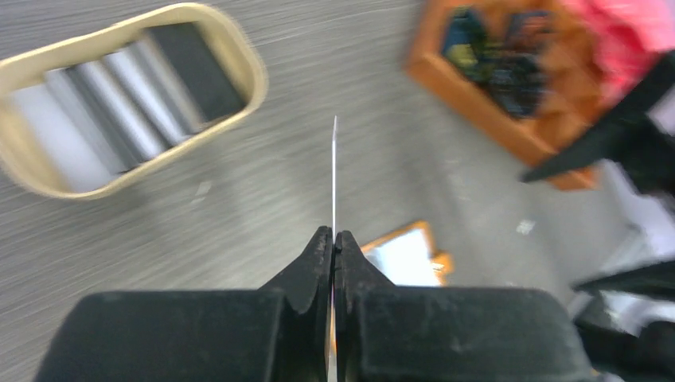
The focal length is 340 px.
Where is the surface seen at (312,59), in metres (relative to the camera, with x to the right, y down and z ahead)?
(-0.027, -0.147, 0.376)

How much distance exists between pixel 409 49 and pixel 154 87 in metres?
0.310

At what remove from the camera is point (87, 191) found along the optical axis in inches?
10.01

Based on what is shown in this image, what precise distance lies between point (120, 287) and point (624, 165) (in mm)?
409

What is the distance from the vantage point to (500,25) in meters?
0.470

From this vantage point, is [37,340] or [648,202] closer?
[37,340]

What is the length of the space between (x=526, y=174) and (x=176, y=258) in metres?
0.298

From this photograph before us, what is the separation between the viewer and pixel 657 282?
20.9 centimetres

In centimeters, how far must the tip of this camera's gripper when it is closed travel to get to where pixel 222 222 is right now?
19.1

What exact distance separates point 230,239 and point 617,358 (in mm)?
519

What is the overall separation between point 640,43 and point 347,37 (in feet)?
1.542

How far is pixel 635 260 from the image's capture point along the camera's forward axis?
644 millimetres

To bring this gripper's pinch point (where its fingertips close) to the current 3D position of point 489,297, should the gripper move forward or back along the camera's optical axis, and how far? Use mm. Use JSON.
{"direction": "back", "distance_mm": 116}

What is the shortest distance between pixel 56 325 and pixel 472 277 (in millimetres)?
428

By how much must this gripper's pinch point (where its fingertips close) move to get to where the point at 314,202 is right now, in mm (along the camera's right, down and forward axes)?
(-21, -8, 206)

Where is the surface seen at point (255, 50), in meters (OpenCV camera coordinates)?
(-0.082, -0.145, 0.347)

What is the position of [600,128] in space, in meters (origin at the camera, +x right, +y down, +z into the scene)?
(0.190, -0.047, 0.245)

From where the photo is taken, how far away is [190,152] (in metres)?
0.306

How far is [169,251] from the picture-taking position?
0.289m

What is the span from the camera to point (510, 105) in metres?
0.423

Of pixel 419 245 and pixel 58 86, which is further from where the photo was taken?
pixel 419 245

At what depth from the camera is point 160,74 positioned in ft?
0.914

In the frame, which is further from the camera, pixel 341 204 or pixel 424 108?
pixel 424 108

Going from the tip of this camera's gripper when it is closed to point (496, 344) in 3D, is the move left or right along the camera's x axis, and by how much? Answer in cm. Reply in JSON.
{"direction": "right", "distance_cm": 1.7}

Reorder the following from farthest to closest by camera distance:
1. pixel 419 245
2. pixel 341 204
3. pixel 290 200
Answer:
1. pixel 419 245
2. pixel 341 204
3. pixel 290 200

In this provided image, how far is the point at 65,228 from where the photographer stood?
0.846ft

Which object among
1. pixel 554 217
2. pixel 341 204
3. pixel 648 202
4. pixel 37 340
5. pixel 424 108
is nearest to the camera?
pixel 37 340
